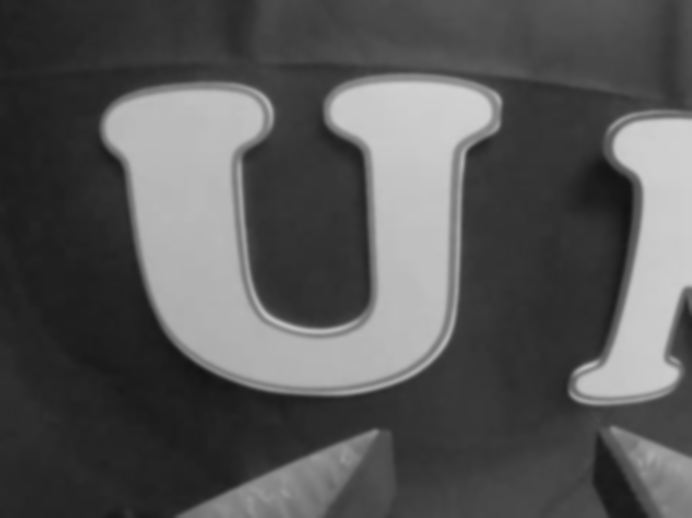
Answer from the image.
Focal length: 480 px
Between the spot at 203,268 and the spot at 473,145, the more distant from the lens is the spot at 203,268.
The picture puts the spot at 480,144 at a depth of 34.7 cm.
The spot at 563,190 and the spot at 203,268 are 31.8 cm apart.
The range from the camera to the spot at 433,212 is 36.5 cm.
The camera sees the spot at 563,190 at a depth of 34.5 cm.
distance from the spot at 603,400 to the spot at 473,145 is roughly 30.7 cm
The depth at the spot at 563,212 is 35.1 cm.
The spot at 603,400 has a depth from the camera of 39.7 cm.
